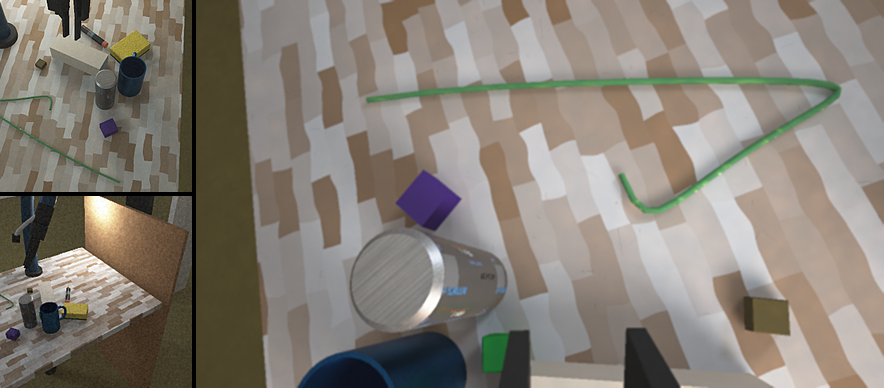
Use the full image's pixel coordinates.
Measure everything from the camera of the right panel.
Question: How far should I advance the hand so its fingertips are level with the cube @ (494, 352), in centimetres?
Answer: ~15.9 cm.

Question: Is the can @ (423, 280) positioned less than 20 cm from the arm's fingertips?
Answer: Yes.

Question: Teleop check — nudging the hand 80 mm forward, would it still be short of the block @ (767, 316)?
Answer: Yes.

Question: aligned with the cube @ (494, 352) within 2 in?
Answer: No.

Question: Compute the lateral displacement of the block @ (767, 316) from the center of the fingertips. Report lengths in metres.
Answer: Right 0.152 m.

